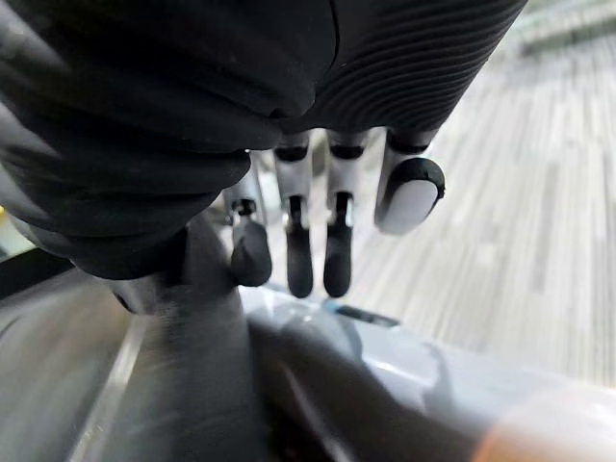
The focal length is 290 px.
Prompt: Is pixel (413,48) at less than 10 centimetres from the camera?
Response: Yep

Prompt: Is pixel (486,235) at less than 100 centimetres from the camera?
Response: Yep

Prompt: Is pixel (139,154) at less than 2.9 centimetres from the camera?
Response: Nope

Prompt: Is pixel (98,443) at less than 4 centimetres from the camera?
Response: Nope

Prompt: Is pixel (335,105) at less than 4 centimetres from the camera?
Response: Nope

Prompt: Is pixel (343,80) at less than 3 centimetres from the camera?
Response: Nope

